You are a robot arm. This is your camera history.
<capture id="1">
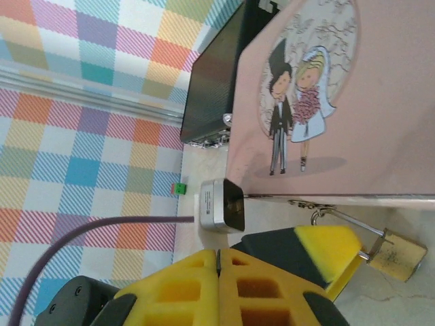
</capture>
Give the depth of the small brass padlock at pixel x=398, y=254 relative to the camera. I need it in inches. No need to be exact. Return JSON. {"value_in": 7}
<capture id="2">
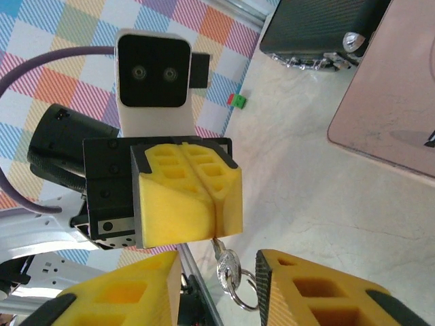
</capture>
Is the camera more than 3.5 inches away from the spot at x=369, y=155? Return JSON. {"value": true}
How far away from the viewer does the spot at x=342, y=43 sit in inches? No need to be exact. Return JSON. {"value_in": 12}
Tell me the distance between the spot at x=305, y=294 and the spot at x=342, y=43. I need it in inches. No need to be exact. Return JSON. {"value_in": 12}
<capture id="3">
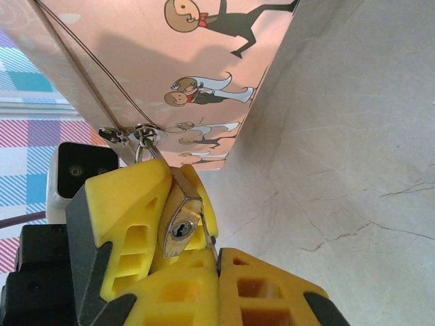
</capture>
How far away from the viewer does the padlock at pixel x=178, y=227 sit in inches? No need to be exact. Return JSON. {"value_in": 4}
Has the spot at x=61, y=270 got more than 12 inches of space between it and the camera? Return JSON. {"value": false}
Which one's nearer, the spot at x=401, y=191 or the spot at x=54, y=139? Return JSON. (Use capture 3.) {"value": "spot at x=401, y=191"}
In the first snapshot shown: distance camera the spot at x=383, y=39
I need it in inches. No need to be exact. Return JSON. {"value_in": 6}
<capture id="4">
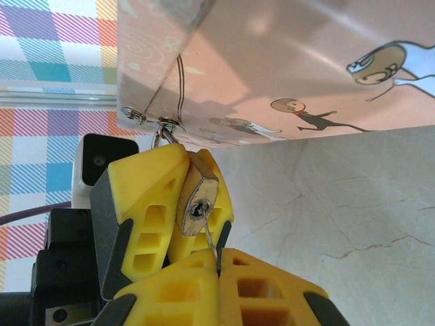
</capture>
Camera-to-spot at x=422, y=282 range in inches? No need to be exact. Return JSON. {"value_in": 5}
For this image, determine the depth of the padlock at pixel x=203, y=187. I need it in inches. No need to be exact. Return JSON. {"value_in": 4}
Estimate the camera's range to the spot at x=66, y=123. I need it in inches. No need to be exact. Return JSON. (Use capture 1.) {"value_in": 33}
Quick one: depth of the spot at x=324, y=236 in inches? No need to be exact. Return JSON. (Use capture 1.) {"value_in": 6}
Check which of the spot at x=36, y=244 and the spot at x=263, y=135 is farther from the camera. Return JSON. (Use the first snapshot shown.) {"value": "spot at x=36, y=244"}
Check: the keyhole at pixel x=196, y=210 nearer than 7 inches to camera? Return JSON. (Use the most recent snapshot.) {"value": true}
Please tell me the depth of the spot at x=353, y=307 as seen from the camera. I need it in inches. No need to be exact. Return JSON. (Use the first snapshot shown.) {"value_in": 9}
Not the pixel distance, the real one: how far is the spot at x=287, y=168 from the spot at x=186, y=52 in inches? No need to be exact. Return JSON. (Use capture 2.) {"value_in": 13}
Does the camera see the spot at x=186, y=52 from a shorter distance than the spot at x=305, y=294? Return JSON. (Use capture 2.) {"value": false}
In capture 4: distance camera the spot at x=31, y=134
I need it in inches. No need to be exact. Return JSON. {"value_in": 31}
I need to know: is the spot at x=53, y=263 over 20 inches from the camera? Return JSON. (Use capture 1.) {"value": true}
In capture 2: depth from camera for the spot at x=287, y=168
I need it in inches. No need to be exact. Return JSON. {"value_in": 17}
